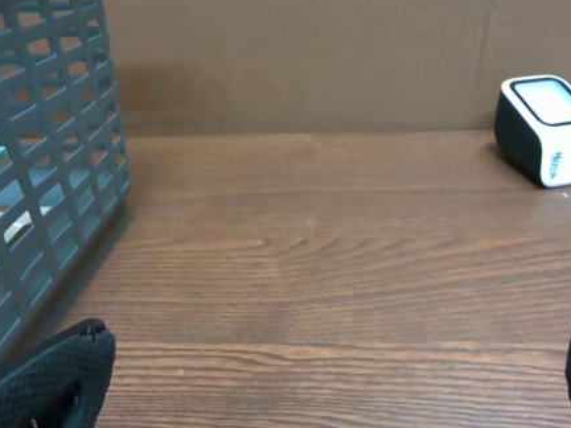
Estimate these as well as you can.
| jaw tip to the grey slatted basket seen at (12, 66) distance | 26.9 cm |
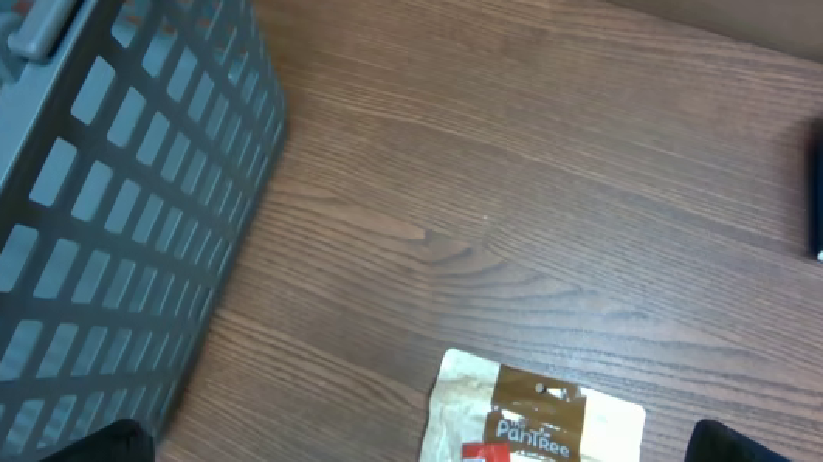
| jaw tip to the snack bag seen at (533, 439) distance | 29.3 cm |
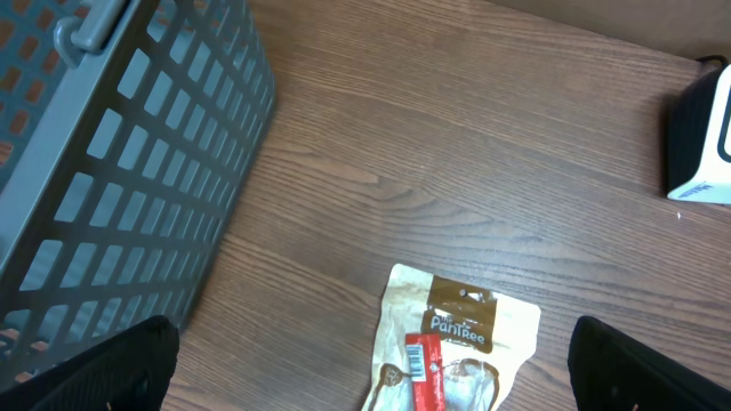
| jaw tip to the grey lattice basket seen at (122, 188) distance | 19.2 cm |
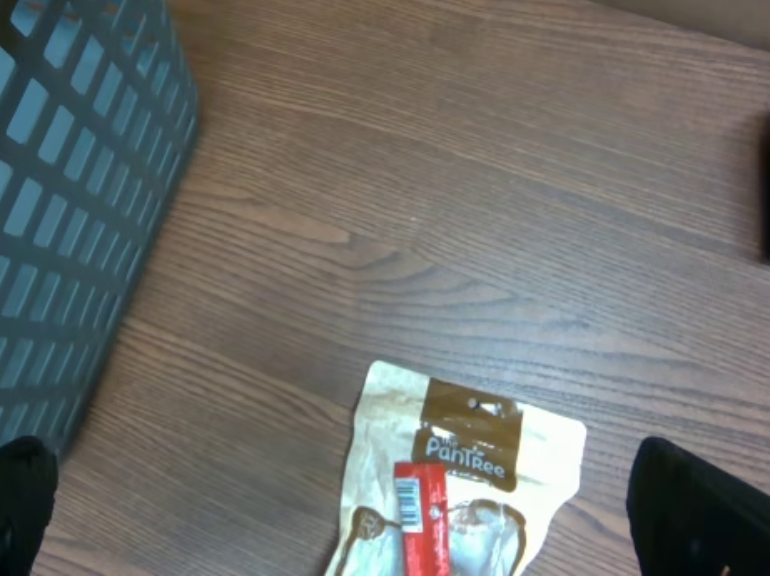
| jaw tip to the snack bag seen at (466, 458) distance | 29.3 cm |
